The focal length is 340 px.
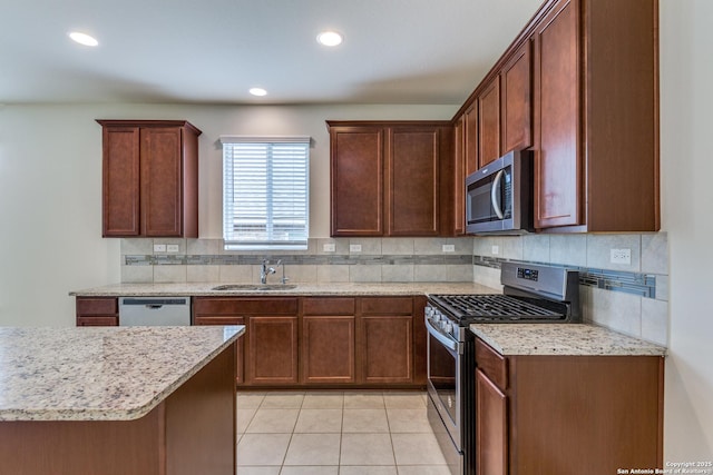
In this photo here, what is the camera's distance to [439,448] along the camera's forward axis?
2186 mm

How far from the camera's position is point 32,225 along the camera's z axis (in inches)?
136

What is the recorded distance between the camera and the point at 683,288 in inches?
51.7

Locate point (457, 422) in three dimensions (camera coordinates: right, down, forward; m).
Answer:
(0.52, 0.96, 1.78)

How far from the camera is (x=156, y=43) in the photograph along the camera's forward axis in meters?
2.40

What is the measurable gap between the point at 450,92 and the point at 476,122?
819 millimetres

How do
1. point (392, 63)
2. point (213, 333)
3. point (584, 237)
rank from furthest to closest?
point (392, 63), point (584, 237), point (213, 333)

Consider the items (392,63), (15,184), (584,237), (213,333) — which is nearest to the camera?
(213,333)

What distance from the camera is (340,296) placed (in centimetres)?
291

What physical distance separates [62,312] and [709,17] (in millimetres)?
5039

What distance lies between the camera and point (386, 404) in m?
2.75

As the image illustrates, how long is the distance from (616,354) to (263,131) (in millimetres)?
3310

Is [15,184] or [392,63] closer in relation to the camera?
[392,63]

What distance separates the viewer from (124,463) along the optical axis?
1000 millimetres

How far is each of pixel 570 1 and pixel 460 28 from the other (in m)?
0.91

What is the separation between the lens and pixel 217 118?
138 inches

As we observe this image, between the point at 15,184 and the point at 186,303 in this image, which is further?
the point at 15,184

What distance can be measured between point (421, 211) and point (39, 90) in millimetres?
3698

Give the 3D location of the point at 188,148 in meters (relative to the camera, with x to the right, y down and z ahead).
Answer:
(-1.61, -0.86, 3.29)

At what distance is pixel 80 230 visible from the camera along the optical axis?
11.4ft

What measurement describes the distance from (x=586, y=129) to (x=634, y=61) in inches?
13.7

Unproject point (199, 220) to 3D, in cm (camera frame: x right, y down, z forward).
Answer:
(-160, -17, 351)

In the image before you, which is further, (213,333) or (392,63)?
(392,63)
